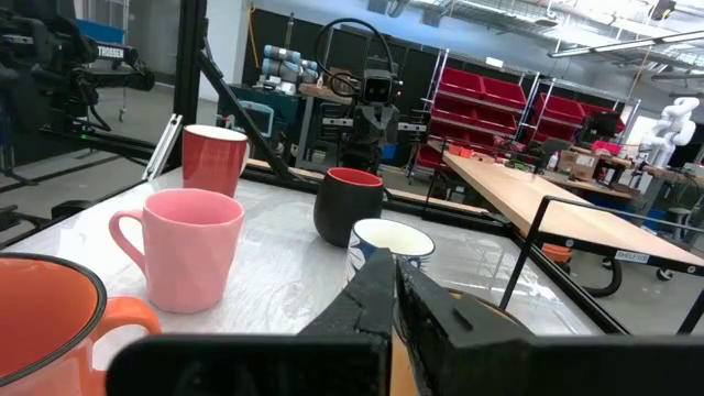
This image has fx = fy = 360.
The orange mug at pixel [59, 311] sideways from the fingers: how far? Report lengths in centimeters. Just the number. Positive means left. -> 18.5
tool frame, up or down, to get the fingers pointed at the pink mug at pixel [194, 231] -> down
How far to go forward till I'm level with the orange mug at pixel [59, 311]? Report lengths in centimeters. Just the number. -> 7.7
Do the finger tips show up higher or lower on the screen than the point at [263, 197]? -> lower
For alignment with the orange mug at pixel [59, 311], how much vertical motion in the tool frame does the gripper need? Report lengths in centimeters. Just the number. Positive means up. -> -8.0
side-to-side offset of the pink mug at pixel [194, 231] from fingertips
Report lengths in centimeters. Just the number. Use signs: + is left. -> 14.6
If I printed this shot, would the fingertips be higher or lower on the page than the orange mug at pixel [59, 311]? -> higher
